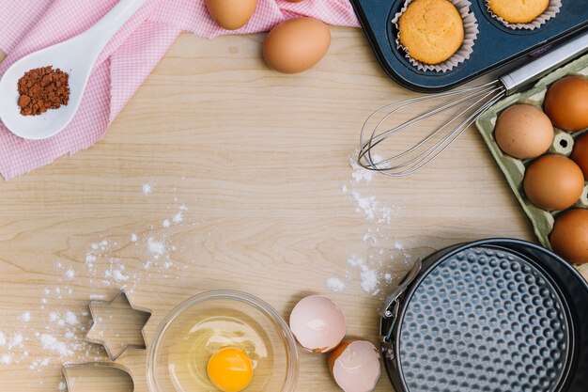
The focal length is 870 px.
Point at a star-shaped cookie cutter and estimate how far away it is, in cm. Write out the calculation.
Pixel: (105, 333)
Edge pixels: (106, 352), (127, 294)
Apparent size = √((127 − 106)² + (352 − 294)²) = 62 px
Physical size ≈ 5.1 cm
Distance = focal length × physical size / apparent size = 870 × 5.1 / 62 = 71.6 cm
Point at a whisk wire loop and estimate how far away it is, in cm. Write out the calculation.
Pixel: (439, 146)
Edge pixels: (358, 161), (502, 87)
Apparent size = √((502 − 358)² + (161 − 87)²) = 162 px
Physical size ≈ 13.9 cm
Distance = focal length × physical size / apparent size = 870 × 13.9 / 162 = 74.6 cm
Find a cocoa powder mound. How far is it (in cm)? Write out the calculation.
Pixel: (43, 90)
Edge pixels: (19, 104), (69, 75)
Apparent size = √((69 − 19)² + (104 − 75)²) = 58 px
Physical size ≈ 4.8 cm
Distance = focal length × physical size / apparent size = 870 × 4.8 / 58 = 72.0 cm
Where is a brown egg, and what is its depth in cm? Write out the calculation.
Pixel: (296, 44)
Edge pixels: (265, 58), (330, 31)
Apparent size = √((330 − 265)² + (58 − 31)²) = 70 px
Physical size ≈ 5.7 cm
Distance = focal length × physical size / apparent size = 870 × 5.7 / 70 = 70.8 cm
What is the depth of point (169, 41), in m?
0.727
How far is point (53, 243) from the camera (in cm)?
72.0
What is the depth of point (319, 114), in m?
0.738
